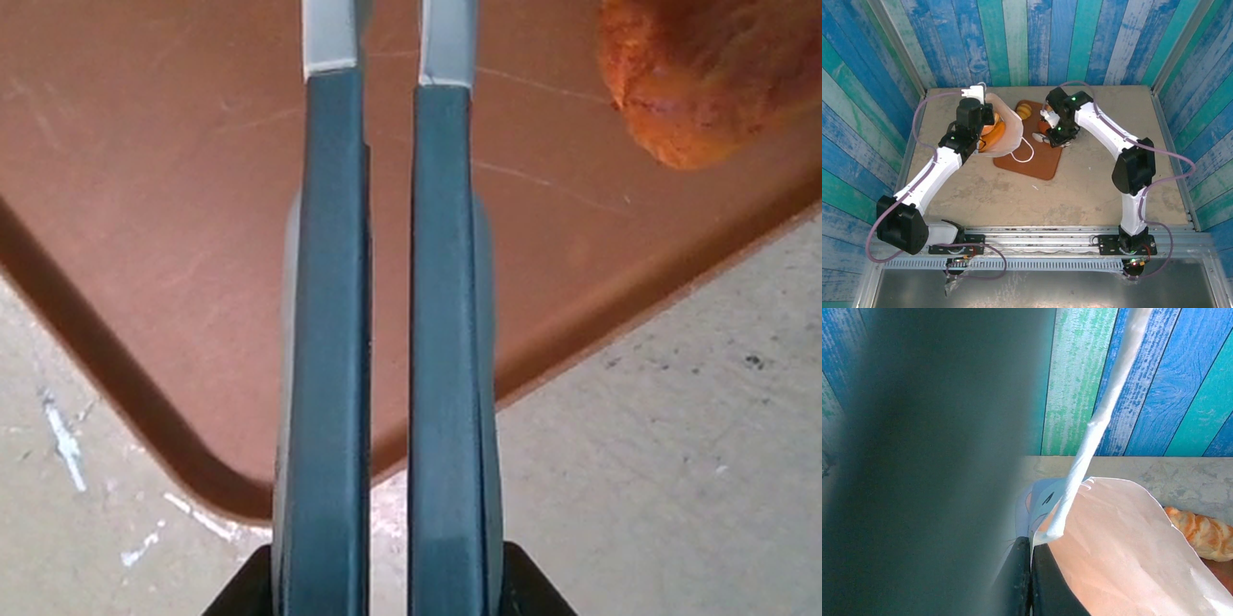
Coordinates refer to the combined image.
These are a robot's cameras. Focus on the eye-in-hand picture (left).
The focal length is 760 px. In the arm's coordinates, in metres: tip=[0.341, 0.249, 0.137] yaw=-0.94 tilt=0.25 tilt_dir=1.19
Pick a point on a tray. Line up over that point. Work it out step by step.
Tray: at (108, 81)
Spot straight below the gripper: (388, 581)
Gap right in the image: about -0.095 m
Gap up in the image: about 0.068 m
Image right, in the arm's axes = (cos(yaw), sin(yaw)) = (cos(-0.94), sin(-0.94)) = (0.590, -0.808)
Image up, in the arm's axes = (-sin(yaw), cos(yaw)) = (0.808, 0.590)
Move = gap right * image right + gap up * image up = -0.095 * (0.590, -0.808) + 0.068 * (0.808, 0.590) = (-0.001, 0.117) m
Goal = tip + move = (0.341, 0.249) + (-0.001, 0.117) = (0.340, 0.366) m
Distance to move = sqrt((-0.001)^2 + 0.117^2) = 0.117 m
Lined up to begin with (within 0.02 m)? 0.117 >= 0.02, so no
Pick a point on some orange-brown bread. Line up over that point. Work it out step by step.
Orange-brown bread: at (760, 4)
Spot straight below the gripper: (388, 581)
Gap right in the image: about 0.063 m
Gap up in the image: about 0.078 m
Image right, in the arm's axes = (cos(yaw), sin(yaw)) = (cos(-0.94), sin(-0.94)) = (0.590, -0.808)
Image up, in the arm's axes = (-sin(yaw), cos(yaw)) = (0.808, 0.590)
Move = gap right * image right + gap up * image up = 0.063 * (0.590, -0.808) + 0.078 * (0.808, 0.590) = (0.100, -0.005) m
Goal = tip + move = (0.341, 0.249) + (0.100, -0.005) = (0.441, 0.244) m
Distance to move = sqrt(0.100^2 + (-0.005)^2) = 0.100 m
Lined up to begin with (within 0.02 m)? 0.100 >= 0.02, so no
